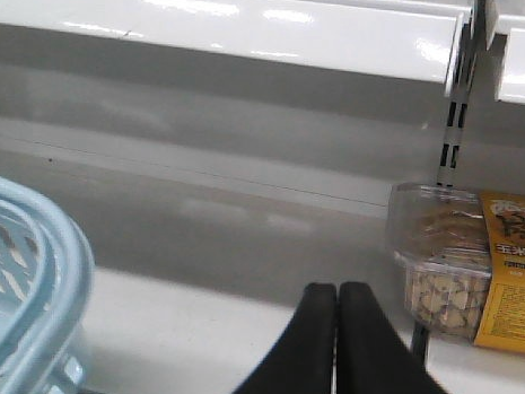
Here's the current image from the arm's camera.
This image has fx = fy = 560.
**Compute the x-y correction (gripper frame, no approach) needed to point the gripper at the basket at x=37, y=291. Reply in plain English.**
The in-plane displacement from the gripper axis to the basket at x=37, y=291 amounts to 12.8 centimetres left and 5.9 centimetres down.

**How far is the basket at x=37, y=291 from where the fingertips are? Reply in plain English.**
The basket at x=37, y=291 is located 17.9 centimetres from the end effector's fingertips.

